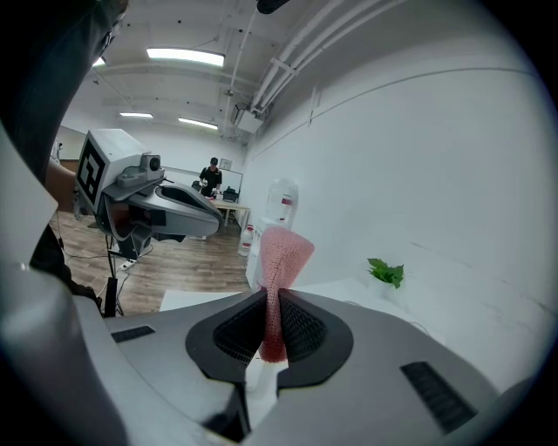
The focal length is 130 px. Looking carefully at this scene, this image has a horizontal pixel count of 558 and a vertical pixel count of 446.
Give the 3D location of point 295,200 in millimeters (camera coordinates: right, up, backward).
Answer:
(186, 263, -1435)

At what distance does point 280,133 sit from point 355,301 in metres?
2.54

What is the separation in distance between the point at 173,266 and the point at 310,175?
199.3 centimetres

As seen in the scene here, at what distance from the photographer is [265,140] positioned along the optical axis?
9.230 ft

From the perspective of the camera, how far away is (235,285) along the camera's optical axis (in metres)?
1.50

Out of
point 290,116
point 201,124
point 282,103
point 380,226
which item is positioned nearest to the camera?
point 380,226

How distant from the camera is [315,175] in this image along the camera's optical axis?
1.20 meters

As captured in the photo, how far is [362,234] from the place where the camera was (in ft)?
2.40

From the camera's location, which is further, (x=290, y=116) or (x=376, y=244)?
(x=290, y=116)

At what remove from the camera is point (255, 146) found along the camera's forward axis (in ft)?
11.72

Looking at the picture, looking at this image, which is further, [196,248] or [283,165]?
[196,248]

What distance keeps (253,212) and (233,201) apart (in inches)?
65.30

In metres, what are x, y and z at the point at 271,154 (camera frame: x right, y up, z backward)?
(-0.125, 1.313, -2.301)

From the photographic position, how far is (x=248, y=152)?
421.7cm

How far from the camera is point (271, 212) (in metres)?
1.42

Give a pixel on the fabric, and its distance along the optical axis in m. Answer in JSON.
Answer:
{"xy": [281, 260], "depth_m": 0.114}

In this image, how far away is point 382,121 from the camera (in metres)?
0.61

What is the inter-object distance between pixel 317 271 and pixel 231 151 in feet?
16.47
